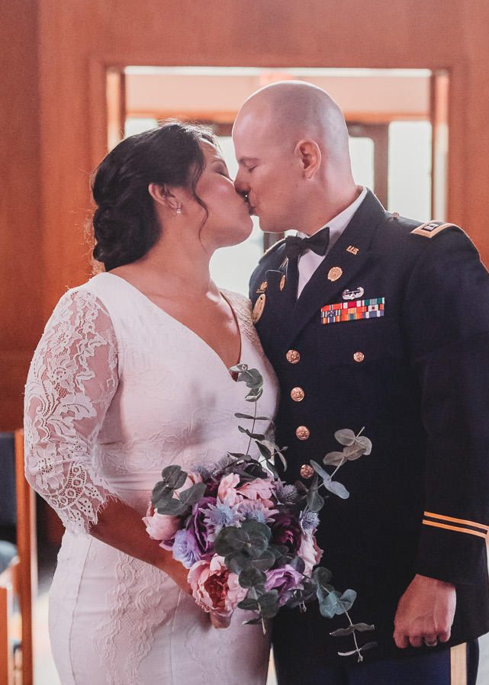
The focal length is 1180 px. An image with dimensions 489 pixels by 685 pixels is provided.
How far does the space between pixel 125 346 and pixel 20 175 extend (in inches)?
191

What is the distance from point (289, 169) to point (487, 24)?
448 cm

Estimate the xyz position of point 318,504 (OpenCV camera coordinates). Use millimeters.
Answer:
(106, 230, 1675)

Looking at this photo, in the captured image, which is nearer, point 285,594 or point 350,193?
point 285,594

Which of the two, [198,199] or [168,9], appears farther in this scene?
[168,9]

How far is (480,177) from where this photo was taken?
20.4 ft

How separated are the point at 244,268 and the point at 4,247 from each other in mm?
2079

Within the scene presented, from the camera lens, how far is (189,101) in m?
8.30

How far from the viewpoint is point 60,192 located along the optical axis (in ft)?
19.9

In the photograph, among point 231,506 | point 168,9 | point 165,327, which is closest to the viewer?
point 231,506

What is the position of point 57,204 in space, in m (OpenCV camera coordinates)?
(-0.94, -0.70, 6.07)

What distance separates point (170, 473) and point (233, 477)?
9 cm

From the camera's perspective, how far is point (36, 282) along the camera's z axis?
21.7 feet

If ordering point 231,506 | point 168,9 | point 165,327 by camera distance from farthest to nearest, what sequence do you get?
1. point 168,9
2. point 165,327
3. point 231,506

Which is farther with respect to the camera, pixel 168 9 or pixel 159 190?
pixel 168 9

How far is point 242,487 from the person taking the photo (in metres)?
1.67

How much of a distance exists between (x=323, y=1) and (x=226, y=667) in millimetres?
4731

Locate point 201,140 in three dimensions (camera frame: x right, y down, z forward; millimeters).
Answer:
(-74, -349, 2053)

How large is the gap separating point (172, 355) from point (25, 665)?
2507mm

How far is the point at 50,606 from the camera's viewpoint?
2.00 metres

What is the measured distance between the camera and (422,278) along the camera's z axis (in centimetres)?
195

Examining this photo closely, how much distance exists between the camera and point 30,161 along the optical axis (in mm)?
6541

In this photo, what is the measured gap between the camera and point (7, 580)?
12.4 feet
